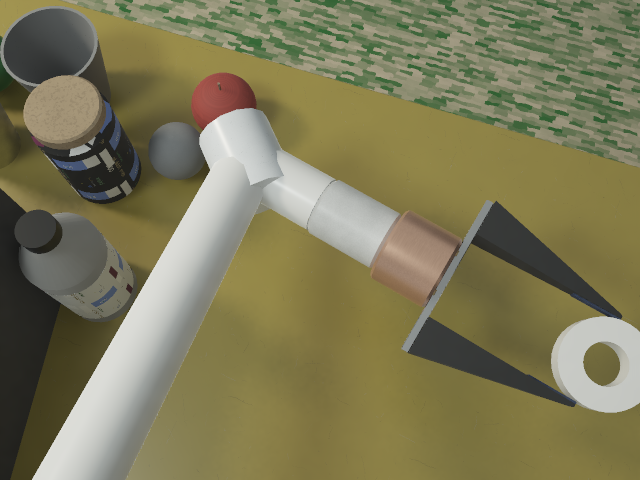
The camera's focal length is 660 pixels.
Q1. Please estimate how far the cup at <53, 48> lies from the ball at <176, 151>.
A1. approximately 18.3 centimetres

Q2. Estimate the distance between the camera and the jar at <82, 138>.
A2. approximately 54.8 centimetres

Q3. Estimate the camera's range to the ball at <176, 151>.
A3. approximately 62.4 centimetres

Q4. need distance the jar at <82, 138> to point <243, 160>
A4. approximately 14.8 centimetres

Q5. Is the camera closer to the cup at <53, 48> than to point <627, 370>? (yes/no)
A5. no

